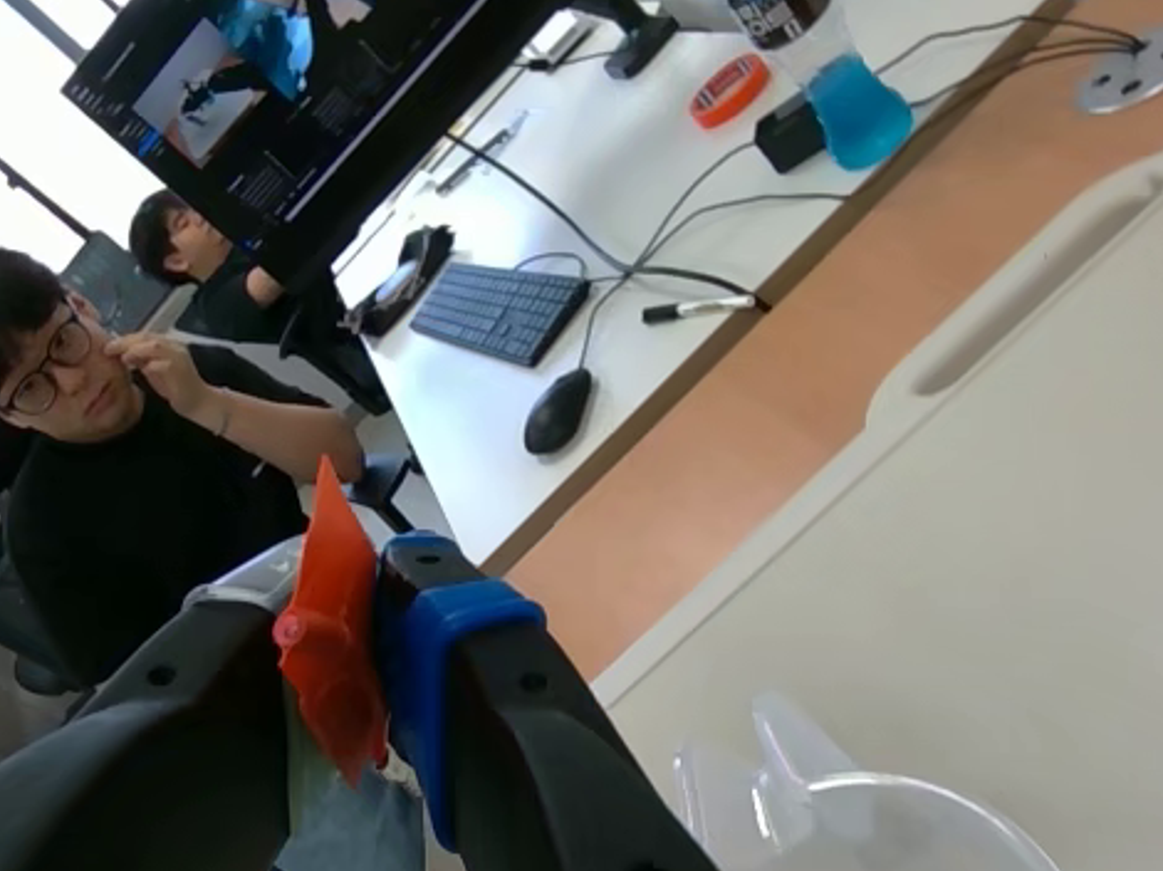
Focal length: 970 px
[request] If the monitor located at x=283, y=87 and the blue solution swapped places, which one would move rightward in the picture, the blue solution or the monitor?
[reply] the monitor
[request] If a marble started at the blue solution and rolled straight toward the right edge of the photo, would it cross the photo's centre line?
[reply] no
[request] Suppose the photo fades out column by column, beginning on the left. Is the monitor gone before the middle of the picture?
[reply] yes
